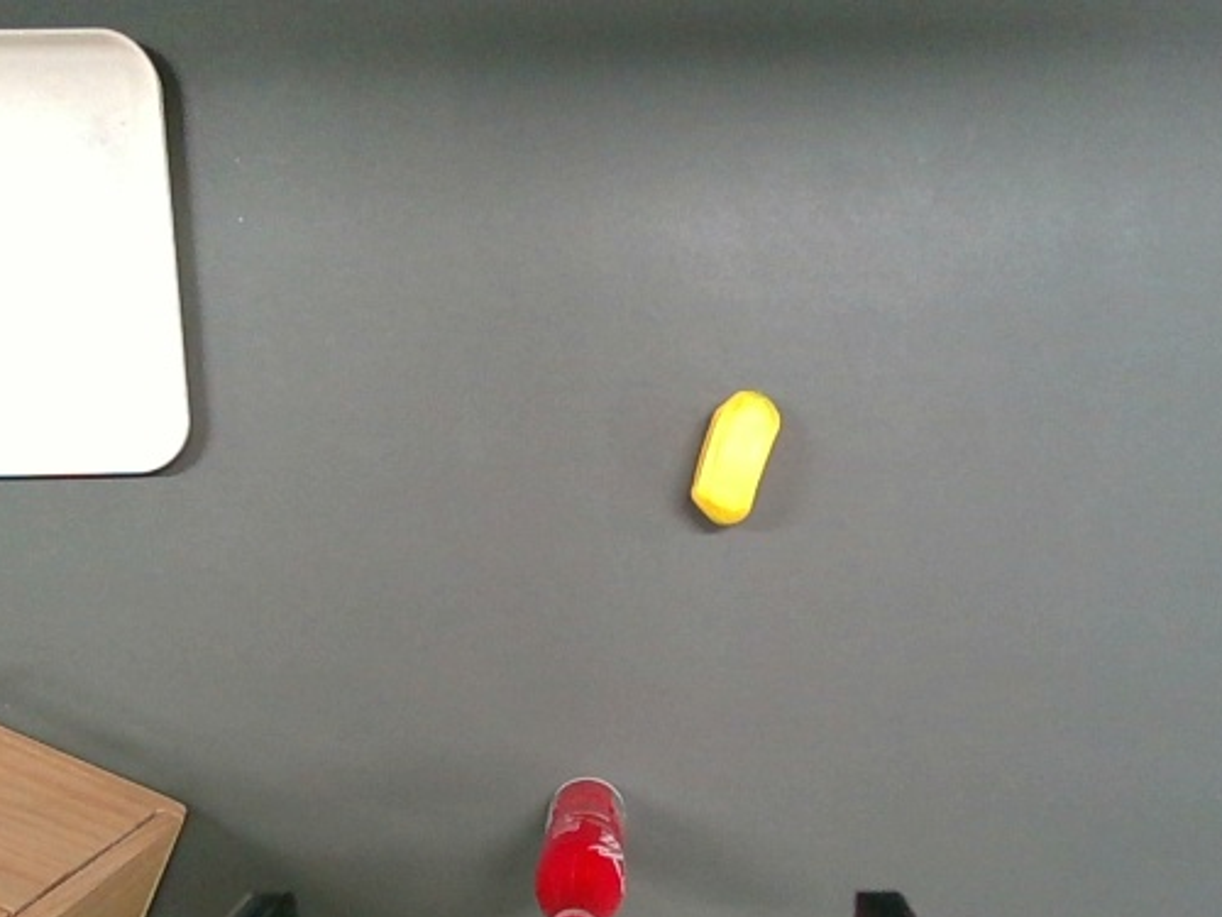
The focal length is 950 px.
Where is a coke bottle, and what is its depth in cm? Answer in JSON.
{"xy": [582, 876], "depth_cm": 50.7}
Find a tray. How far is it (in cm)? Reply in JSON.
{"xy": [3, 245], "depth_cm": 58.2}
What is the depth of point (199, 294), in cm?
59.1
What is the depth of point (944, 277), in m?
0.601
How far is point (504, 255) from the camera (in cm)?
59.2
